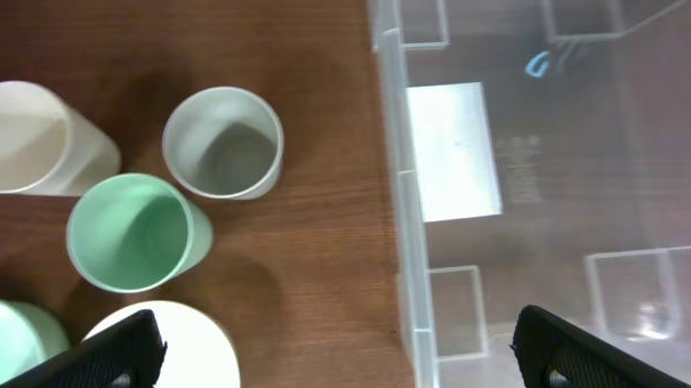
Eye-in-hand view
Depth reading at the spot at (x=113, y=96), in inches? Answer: 13.2 in.
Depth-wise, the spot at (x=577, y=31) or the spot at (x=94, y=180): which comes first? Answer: The spot at (x=94, y=180).
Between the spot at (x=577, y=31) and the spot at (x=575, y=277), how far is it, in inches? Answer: 9.4 in.
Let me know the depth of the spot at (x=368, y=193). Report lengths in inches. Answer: 13.1 in.
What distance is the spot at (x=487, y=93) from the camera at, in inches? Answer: 13.7 in.
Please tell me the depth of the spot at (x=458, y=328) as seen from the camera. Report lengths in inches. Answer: 12.5 in.
